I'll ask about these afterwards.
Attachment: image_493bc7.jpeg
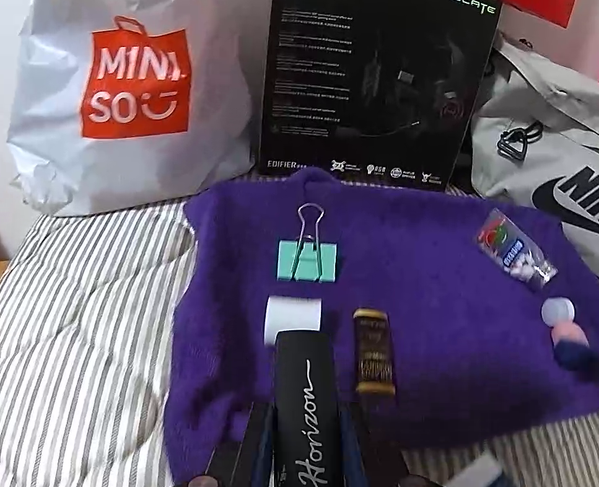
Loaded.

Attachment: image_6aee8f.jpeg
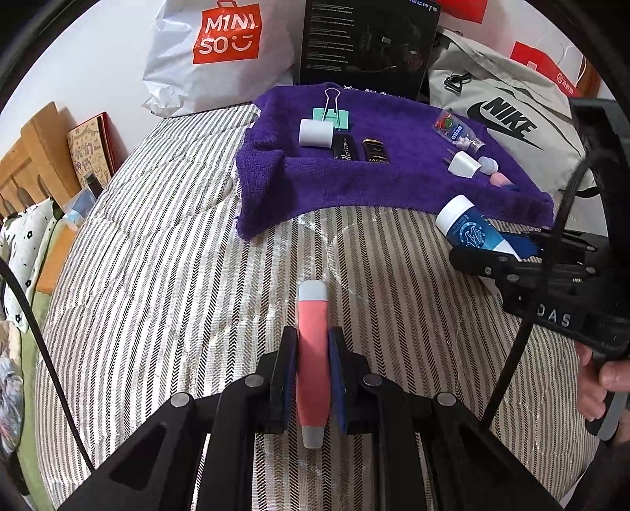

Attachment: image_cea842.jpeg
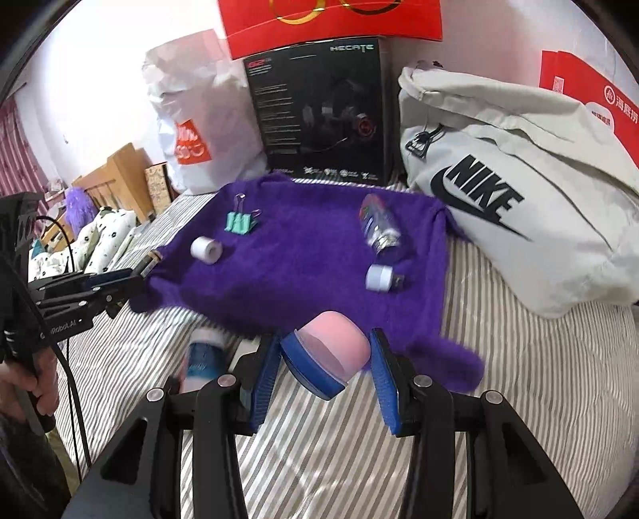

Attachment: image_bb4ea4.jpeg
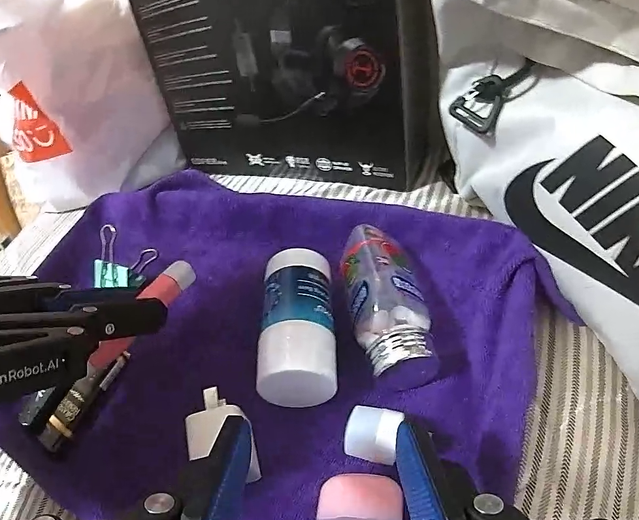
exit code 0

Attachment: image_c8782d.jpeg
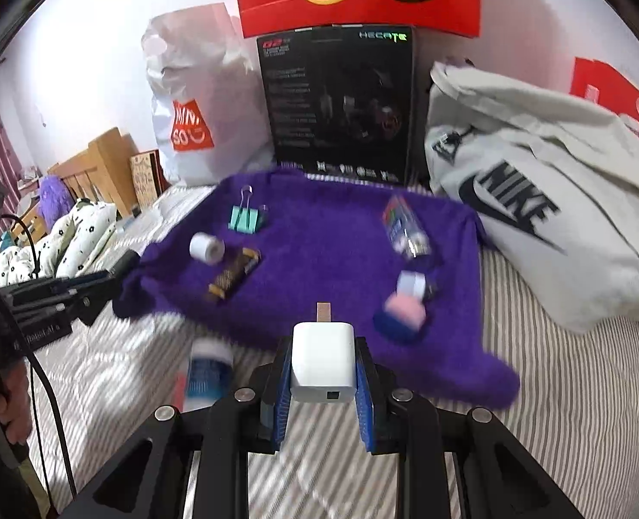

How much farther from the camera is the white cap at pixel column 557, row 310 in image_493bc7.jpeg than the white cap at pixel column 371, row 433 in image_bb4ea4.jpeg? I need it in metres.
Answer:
0.103 metres
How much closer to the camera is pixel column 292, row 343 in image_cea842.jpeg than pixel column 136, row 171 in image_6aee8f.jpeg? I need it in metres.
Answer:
0.099 metres
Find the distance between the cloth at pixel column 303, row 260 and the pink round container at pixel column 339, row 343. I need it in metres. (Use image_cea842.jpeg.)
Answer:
0.182 metres
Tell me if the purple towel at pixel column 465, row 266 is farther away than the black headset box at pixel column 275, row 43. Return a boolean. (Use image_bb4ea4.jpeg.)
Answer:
false
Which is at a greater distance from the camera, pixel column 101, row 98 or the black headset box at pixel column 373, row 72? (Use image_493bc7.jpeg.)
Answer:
the black headset box at pixel column 373, row 72
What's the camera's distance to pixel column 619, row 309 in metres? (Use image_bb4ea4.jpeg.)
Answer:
0.142 metres
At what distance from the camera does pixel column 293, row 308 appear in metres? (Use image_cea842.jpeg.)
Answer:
0.235 metres
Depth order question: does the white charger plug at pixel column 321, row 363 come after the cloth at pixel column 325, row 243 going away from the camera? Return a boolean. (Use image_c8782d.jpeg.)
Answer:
false
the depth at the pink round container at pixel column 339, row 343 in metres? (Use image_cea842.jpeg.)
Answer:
0.100 metres
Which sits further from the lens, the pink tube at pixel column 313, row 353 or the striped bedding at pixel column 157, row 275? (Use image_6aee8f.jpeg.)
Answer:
the striped bedding
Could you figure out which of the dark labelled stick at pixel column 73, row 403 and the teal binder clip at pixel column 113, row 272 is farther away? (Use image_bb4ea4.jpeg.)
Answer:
the teal binder clip
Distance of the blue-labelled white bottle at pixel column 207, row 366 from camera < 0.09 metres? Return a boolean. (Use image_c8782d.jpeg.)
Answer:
false
